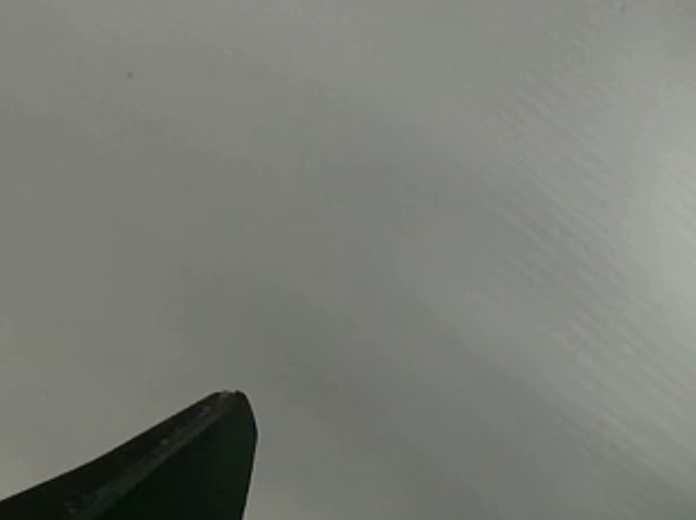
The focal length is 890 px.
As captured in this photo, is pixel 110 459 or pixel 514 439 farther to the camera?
pixel 514 439

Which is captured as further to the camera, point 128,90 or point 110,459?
point 128,90

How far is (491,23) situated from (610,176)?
71 mm

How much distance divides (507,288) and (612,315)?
4.2cm

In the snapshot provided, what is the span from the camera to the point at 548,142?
32.6 centimetres

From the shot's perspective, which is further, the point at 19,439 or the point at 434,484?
the point at 19,439

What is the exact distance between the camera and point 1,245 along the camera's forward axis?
0.382 metres

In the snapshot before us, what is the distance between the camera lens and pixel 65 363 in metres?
0.385

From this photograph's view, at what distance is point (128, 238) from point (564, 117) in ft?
0.580

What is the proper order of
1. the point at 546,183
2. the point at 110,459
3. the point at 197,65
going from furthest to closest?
the point at 197,65, the point at 546,183, the point at 110,459

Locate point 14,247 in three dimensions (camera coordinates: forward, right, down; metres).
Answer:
(0.381, -0.132, -0.005)

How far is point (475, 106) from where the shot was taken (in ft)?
1.083

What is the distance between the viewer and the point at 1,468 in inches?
15.81

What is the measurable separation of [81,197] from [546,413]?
0.203 metres

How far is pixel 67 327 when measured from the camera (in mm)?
382

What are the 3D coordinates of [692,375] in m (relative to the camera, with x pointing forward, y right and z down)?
(0.329, 0.133, 0.044)

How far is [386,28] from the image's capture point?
0.332 metres

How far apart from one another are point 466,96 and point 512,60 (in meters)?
0.021

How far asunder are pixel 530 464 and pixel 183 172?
0.178 meters

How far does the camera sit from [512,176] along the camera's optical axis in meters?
0.331

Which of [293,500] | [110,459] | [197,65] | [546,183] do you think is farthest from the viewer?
[293,500]

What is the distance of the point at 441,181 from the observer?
33.8cm

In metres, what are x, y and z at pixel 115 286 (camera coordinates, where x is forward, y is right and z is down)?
(0.374, -0.092, 0.011)
